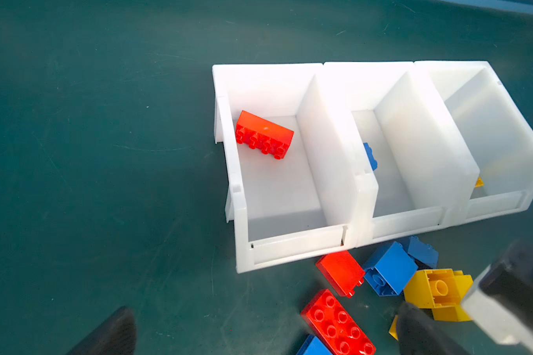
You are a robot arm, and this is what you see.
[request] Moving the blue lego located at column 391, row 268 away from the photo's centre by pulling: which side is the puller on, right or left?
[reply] right
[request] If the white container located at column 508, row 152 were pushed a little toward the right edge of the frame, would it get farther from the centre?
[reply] yes
